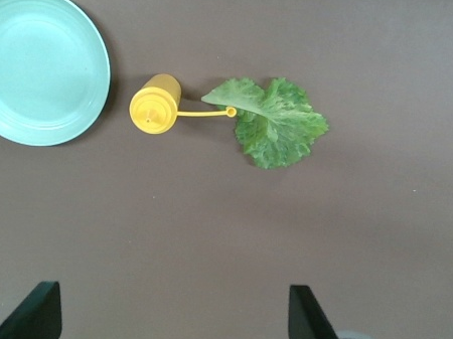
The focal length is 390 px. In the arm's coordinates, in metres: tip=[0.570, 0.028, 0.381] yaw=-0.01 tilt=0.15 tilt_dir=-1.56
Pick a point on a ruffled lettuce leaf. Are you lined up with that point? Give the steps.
Ruffled lettuce leaf: pixel (276, 122)
Spot straight below the gripper: (191, 121)
Offset right in the picture ≈ 0.112 m
Offset up in the picture ≈ 0.001 m
Picture right, in the arm's axes = (cos(yaw), sin(yaw)) = (cos(-0.01), sin(-0.01)) = (1.000, -0.010)
Picture up, in the arm's axes = (-sin(yaw), cos(yaw)) = (0.010, 1.000)
Move = offset right * picture right + offset up * picture up = 0.112 * (1.000, -0.010) + 0.001 * (0.010, 1.000) = (0.112, 0.000) m
New position = tip + move = (0.570, 0.028) + (0.112, 0.000) = (0.682, 0.028) m
Length of the move = sqrt(0.112^2 + 0.000^2) = 0.112 m
Lined up (within 0.02 m)? 0.112 >= 0.02, so no
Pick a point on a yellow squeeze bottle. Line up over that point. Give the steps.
Yellow squeeze bottle: pixel (156, 104)
Spot straight below the gripper: (191, 121)
Offset right in the picture ≈ -0.030 m
Offset up in the picture ≈ 0.046 m
Picture right, in the arm's axes = (cos(yaw), sin(yaw)) = (cos(-0.01), sin(-0.01)) = (1.000, -0.010)
Picture up, in the arm's axes = (-sin(yaw), cos(yaw)) = (0.010, 1.000)
Move = offset right * picture right + offset up * picture up = -0.030 * (1.000, -0.010) + 0.046 * (0.010, 1.000) = (-0.030, 0.046) m
New position = tip + move = (0.570, 0.028) + (-0.030, 0.046) = (0.540, 0.074) m
Length of the move = sqrt((-0.030)^2 + 0.046^2) = 0.055 m
Lined up before the move (within 0.02 m)? 0.055 >= 0.02, so no
